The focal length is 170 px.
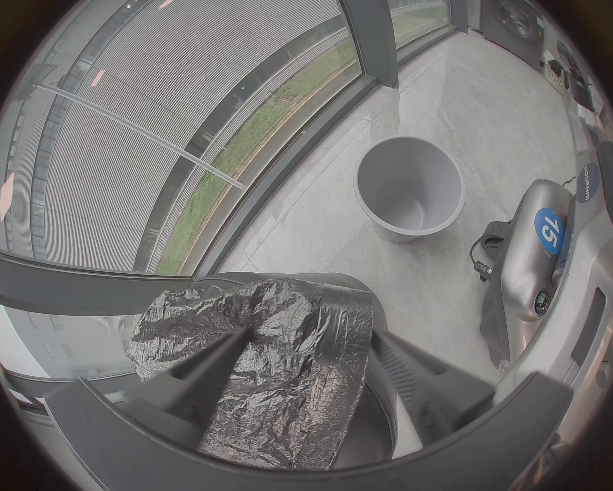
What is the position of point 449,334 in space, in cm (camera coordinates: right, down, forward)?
(43.9, 27.2, 37.3)

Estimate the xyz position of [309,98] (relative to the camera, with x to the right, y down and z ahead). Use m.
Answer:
(0.014, -0.609, 0.548)

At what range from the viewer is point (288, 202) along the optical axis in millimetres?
654

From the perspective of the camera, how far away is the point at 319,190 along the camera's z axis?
60.7 cm

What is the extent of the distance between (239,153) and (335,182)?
392mm

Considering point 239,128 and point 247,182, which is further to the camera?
point 247,182

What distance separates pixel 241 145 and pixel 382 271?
0.682m

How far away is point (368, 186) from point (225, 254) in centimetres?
67.3

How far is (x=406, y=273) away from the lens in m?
0.456

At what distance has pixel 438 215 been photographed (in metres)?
0.337

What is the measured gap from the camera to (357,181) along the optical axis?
1.015 feet

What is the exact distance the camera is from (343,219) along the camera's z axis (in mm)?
556

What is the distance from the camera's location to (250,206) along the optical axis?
674 mm

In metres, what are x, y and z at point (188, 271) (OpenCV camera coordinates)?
(-0.607, 0.129, 0.744)

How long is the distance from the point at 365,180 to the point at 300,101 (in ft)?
1.651

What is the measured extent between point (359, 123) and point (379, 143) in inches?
15.96

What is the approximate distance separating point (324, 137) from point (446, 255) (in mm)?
641

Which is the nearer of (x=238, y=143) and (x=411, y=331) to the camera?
(x=411, y=331)

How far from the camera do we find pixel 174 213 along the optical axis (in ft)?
1.862

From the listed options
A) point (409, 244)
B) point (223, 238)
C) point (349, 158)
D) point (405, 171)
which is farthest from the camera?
point (223, 238)

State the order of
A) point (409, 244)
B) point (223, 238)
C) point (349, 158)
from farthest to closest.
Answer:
point (223, 238) > point (349, 158) > point (409, 244)

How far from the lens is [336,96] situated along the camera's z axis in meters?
0.584
